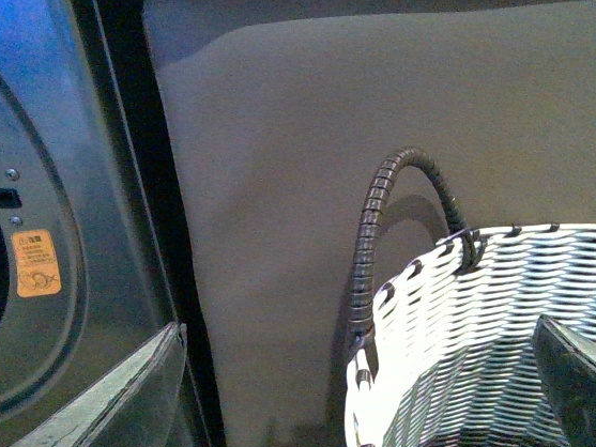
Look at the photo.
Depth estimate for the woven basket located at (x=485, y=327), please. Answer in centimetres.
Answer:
35.8 centimetres
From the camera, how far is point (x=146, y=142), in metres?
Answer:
0.321 metres
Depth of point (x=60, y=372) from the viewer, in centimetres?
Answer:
40.1 centimetres
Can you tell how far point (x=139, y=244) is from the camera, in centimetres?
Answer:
33.8 centimetres
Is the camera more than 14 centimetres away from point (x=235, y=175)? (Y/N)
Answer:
Y
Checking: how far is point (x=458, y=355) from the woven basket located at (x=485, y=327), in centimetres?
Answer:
3.4 centimetres
